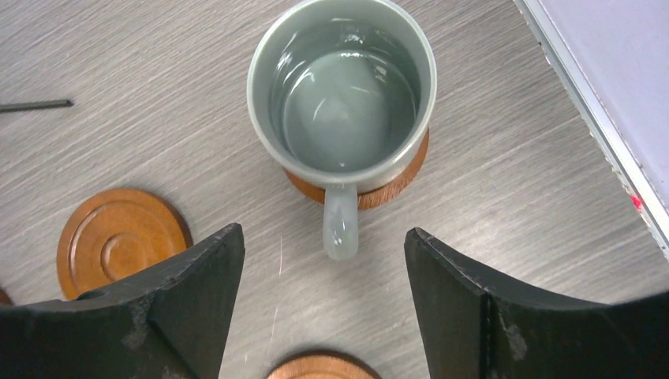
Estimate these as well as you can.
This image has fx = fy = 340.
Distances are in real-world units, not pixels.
A straight line from pixel 366,294 to pixel 599,229 would be 166 millimetres long.
The 3D distance between pixel 587,183 and pixel 401,362 comes to 180 millimetres.
Pixel 126,250 appears at a camera distance of 264 millimetres.
A straight line from pixel 126,250 to pixel 553,164 would be 322 millimetres long.
The distance between the lens and pixel 589,198 is 233 millimetres.
From the viewpoint of this photo, pixel 366,294 is 248 millimetres away.
The distance from the camera to pixel 599,229 is 231 millimetres.
The depth at pixel 401,362 is 242 millimetres.
